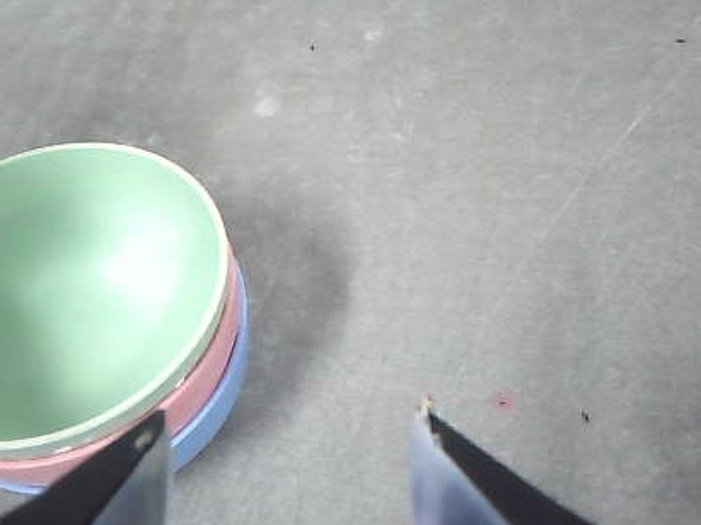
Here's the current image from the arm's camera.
<question>Is the green bowl at pixel (48, 292) in front of the red bowl at pixel (215, 365), as seen from the camera?</question>
<answer>nope</answer>
<question>Could you estimate how far the surface at (29, 161) is from the camera, in cm? Tell me briefly.</question>
<answer>Roughly 34.0 cm from the viewpoint.</answer>
<question>Which sits further from the lens, the surface at (96, 58) or the surface at (505, 421)? Tell me briefly.</question>
<answer>The surface at (96, 58), I'd say.</answer>
